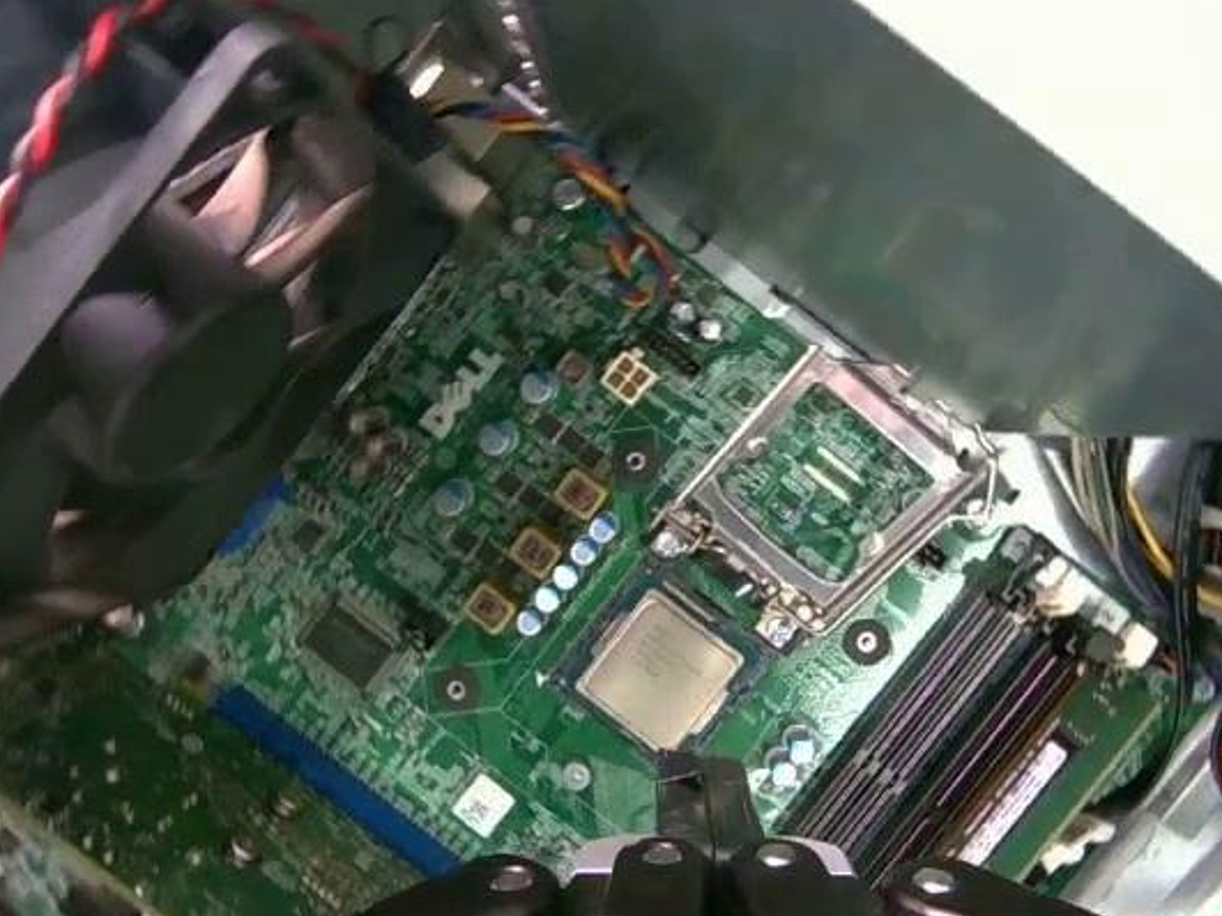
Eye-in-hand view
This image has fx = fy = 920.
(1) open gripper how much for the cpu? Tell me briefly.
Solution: Maybe 3.2 cm.
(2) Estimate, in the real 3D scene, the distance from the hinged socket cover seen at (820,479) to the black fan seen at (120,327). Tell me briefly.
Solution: That's roughly 16.5 cm.
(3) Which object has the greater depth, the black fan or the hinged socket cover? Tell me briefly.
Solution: The hinged socket cover is further.
